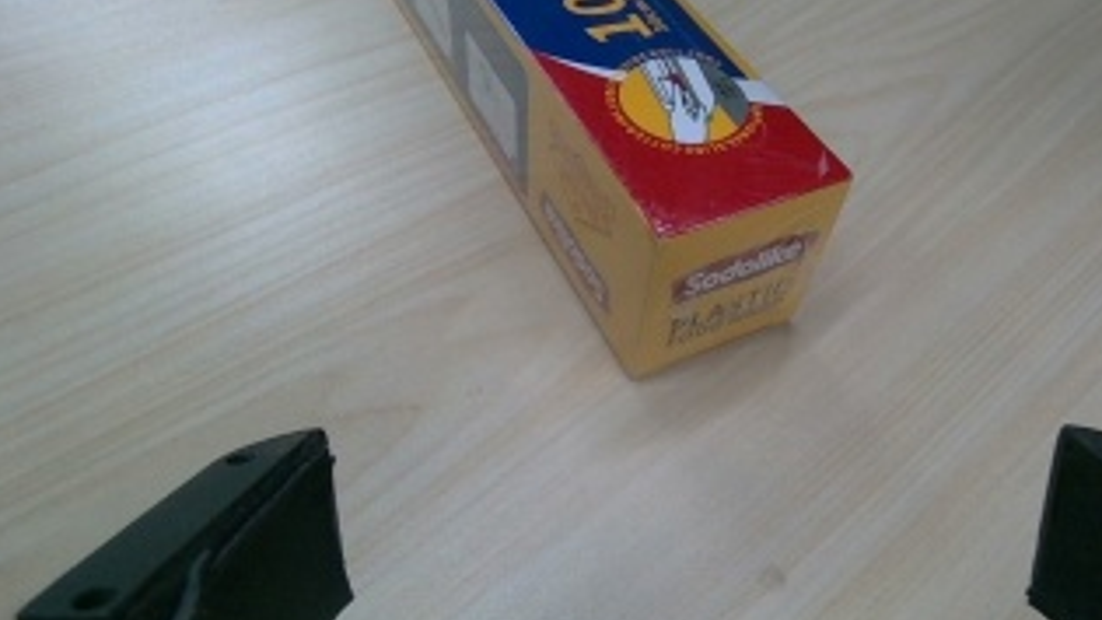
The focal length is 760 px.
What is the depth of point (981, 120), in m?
0.278
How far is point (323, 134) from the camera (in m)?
0.235
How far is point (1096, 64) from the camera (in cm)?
30.6
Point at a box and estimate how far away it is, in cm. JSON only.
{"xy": [641, 148], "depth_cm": 16.8}
